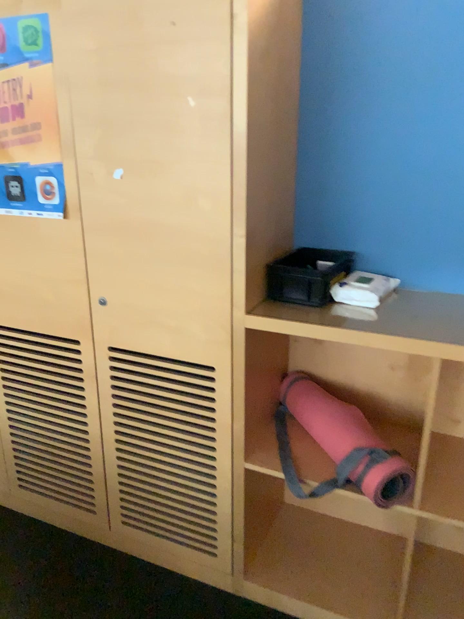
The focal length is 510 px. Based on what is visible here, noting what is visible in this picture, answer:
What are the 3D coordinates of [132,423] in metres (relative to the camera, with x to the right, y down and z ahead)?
(-0.35, 0.43, 1.82)

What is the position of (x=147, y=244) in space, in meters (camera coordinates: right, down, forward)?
(-0.26, -0.18, 1.57)

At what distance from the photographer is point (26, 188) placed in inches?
67.4

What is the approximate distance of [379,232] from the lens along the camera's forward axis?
171cm

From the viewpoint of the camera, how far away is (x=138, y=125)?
1.47 meters

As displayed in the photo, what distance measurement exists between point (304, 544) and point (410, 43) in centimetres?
176

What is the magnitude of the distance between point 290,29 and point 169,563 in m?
1.90

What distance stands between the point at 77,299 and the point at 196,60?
87 centimetres

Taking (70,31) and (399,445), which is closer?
(70,31)

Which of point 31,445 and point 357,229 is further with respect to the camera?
point 31,445

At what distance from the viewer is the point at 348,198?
1.73 m

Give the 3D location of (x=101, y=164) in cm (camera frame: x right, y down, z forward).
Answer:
(-39, -42, 156)

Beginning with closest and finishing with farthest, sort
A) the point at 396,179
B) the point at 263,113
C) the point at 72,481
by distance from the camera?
1. the point at 263,113
2. the point at 396,179
3. the point at 72,481

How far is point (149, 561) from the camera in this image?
1992 millimetres

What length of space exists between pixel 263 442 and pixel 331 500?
0.58m

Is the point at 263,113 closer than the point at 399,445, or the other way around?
the point at 263,113

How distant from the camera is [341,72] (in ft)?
5.31

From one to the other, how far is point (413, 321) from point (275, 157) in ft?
2.14

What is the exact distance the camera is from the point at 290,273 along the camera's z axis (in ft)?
5.30

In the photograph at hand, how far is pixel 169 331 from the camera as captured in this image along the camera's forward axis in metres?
1.64

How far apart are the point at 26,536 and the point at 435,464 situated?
161 centimetres

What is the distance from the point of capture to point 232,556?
1.81 m

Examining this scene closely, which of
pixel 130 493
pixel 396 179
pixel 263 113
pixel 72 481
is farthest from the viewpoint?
pixel 72 481
